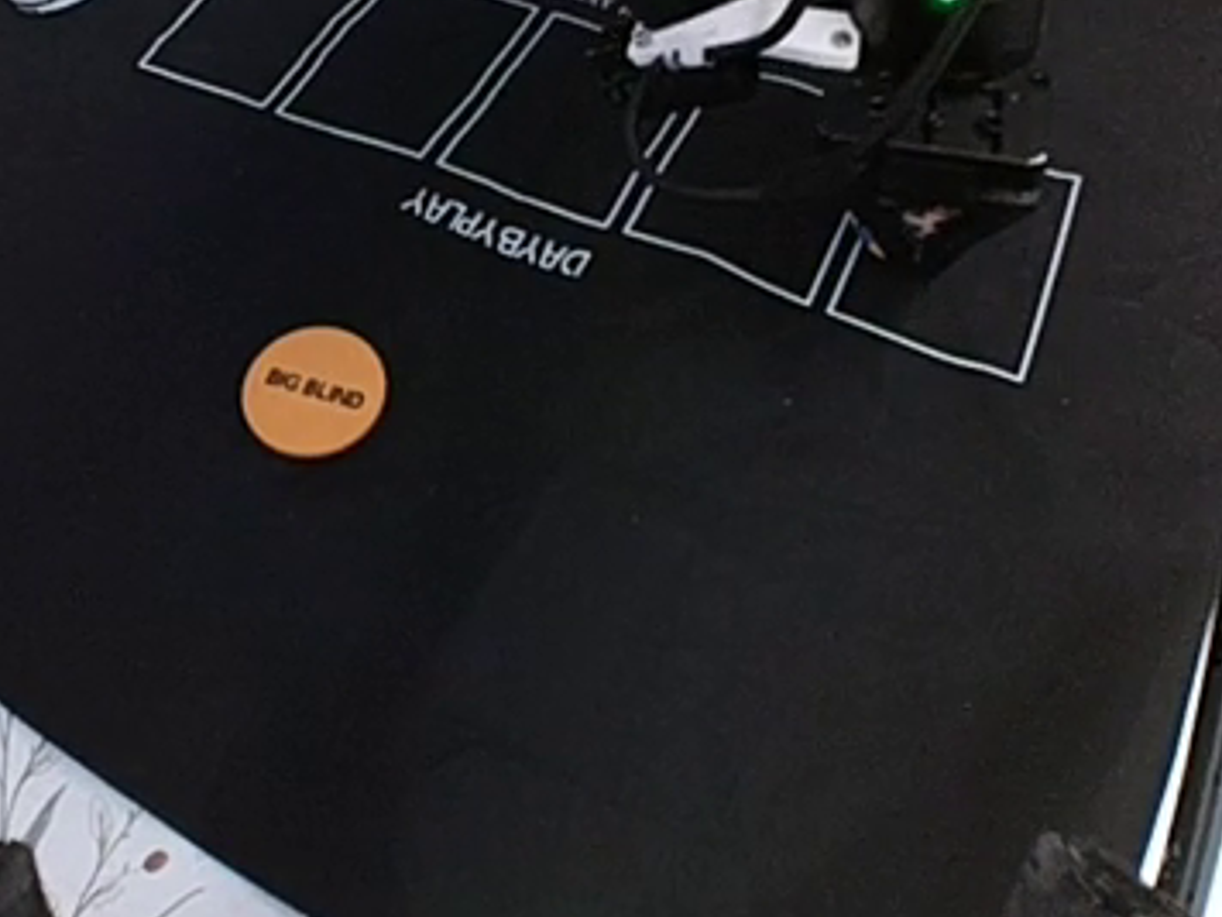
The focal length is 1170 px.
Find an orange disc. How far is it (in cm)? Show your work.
Pixel: (317, 386)
Endpoints: (245, 393), (386, 393)
Size in pixels = 386 - 245 = 141 px
Physical size: about 4.8 cm
Depth = focal length * physical size / size in pixels = 1170 * 4.8 / 141 = 39.8 cm
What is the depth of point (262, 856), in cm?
29.9
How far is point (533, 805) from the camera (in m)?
0.304
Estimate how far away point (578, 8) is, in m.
0.477
